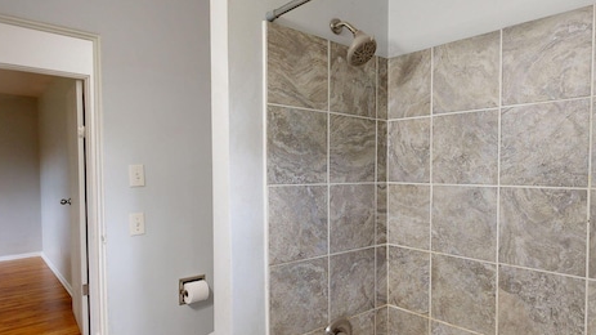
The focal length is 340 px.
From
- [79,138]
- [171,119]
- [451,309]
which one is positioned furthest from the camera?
[79,138]

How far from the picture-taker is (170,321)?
6.95 feet

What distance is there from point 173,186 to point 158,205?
0.44ft

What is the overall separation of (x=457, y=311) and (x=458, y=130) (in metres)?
0.68

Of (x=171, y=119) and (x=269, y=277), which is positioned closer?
(x=269, y=277)

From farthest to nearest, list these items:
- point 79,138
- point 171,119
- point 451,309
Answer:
point 79,138 > point 171,119 > point 451,309

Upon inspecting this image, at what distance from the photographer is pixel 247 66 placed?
1.12 m

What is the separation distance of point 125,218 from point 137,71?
0.81 meters

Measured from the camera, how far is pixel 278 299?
1159 mm

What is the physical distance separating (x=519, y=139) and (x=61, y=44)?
85.1 inches

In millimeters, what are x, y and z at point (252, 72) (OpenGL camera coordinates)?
(-135, 298, -1128)

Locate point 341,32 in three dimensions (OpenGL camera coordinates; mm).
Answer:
(174, 512, -1325)

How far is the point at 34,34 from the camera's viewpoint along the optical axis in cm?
186

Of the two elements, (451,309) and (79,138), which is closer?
(451,309)

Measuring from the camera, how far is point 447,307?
1244mm

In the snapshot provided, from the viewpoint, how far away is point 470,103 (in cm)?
119

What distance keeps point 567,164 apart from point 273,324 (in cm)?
106

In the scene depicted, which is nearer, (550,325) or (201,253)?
(550,325)

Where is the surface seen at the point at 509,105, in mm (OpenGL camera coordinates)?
(711, 209, -1086)

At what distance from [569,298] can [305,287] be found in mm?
838

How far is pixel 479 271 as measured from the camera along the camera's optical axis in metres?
1.15

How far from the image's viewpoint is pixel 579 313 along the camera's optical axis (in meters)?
0.92

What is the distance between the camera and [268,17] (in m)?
1.14
